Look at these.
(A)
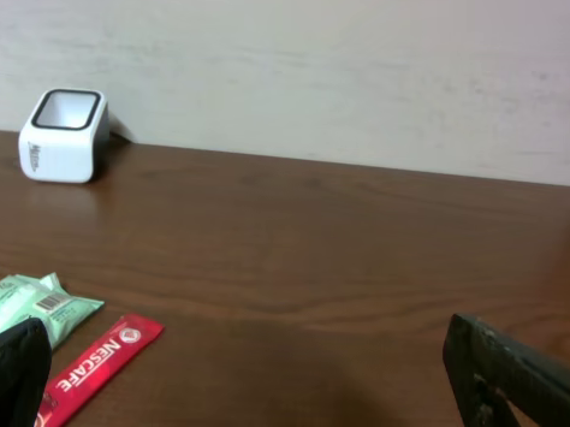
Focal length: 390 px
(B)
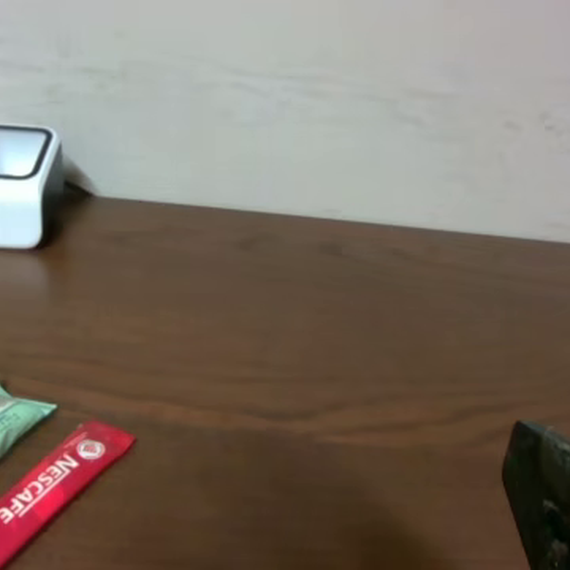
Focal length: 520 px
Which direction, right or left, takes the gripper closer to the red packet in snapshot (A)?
left
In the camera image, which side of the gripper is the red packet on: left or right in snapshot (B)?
left
